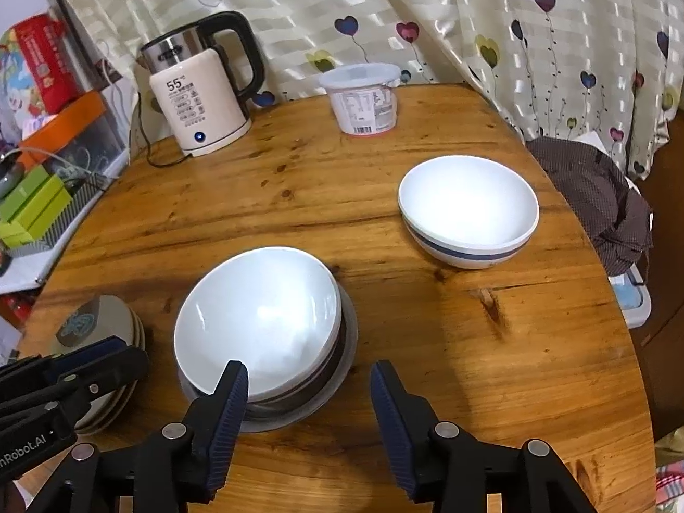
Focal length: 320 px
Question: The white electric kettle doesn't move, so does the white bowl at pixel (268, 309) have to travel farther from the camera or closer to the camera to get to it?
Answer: farther

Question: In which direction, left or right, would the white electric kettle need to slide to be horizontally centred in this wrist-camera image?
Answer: right

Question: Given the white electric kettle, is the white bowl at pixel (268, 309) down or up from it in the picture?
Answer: down

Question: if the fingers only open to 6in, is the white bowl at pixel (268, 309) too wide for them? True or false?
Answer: false

